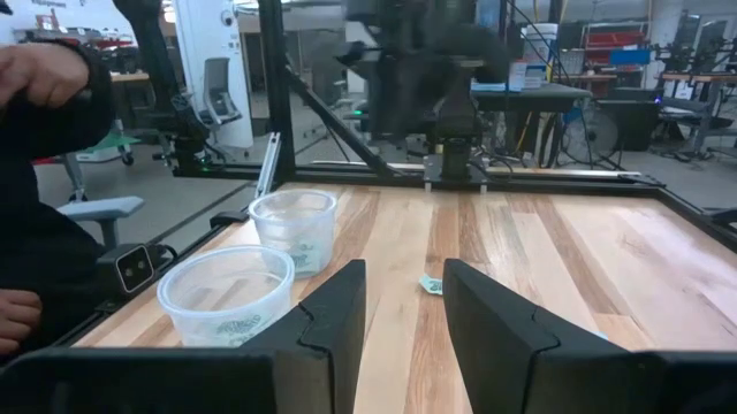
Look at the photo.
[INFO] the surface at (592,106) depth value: 358.4 cm.
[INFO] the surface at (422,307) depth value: 39.8 cm.
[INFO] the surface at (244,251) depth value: 34.8 cm.
